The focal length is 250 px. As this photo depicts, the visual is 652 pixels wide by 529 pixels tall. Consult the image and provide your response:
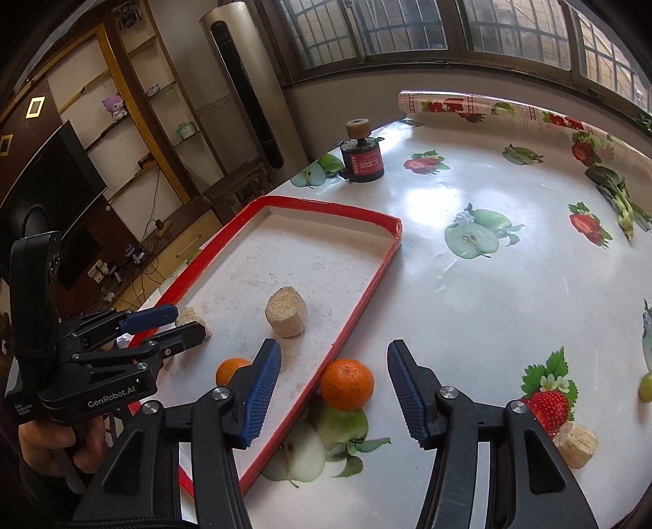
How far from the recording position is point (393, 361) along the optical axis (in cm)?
10.6

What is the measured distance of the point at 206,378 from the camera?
202mm

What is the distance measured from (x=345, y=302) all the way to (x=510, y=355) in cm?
14.7

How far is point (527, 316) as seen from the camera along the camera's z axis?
161 millimetres

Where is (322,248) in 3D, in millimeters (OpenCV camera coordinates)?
(-11, -34, 268)

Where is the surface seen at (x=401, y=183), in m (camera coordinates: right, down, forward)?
(0.097, -0.136, 0.325)

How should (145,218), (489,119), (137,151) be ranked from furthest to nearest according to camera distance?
(145,218)
(137,151)
(489,119)

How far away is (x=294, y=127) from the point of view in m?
1.70

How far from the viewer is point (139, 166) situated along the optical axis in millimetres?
1334

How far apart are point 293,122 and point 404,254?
192.5cm

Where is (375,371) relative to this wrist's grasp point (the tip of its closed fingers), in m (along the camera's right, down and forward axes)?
(0.031, 0.032, 0.047)

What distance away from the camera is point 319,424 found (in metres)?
0.16

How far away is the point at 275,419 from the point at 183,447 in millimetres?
102

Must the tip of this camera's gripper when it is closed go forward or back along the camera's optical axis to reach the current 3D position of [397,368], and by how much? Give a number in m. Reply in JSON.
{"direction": "back", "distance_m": 0.030}

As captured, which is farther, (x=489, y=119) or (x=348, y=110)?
(x=348, y=110)

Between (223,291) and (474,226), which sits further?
(223,291)

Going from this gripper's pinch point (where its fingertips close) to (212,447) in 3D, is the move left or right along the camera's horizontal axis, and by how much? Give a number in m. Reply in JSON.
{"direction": "left", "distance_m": 0.034}

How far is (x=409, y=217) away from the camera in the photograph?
27.5cm

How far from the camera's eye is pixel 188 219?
5.036ft

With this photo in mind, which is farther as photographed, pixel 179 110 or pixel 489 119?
pixel 179 110

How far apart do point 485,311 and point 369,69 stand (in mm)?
1586

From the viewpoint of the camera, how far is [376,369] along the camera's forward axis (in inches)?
6.97

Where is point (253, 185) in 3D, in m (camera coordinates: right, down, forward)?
(-0.569, -0.681, 1.645)

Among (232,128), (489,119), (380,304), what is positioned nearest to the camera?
(380,304)

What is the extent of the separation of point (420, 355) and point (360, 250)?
12.4 cm

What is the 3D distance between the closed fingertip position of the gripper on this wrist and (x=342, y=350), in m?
0.07

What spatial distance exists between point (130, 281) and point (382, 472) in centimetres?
180.2
